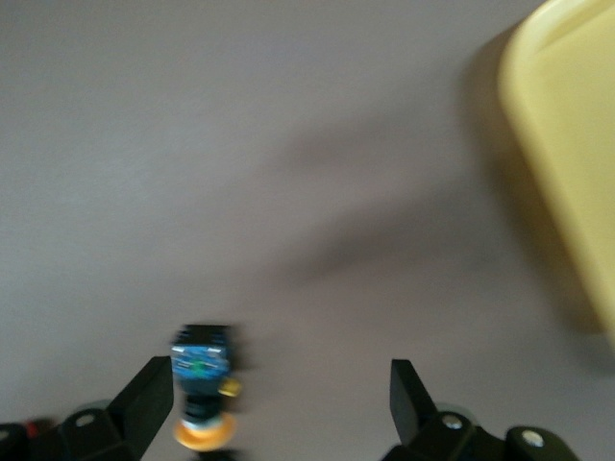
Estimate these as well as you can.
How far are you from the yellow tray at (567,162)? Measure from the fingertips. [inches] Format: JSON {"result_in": 8.7}
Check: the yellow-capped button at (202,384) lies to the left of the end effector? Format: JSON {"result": true}
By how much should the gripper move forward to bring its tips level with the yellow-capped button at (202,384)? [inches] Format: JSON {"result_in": 3.3}
